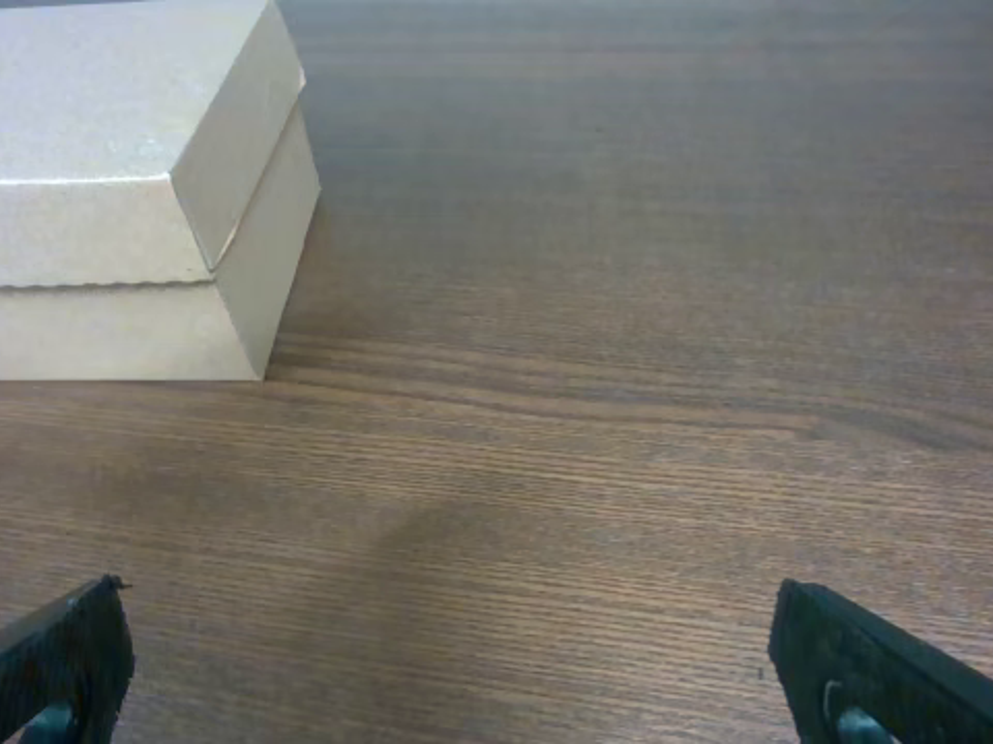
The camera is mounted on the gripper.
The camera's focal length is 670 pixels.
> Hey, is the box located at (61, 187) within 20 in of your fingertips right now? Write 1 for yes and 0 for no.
1
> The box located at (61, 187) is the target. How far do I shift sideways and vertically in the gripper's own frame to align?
left: 4.8 in, up: 1.5 in
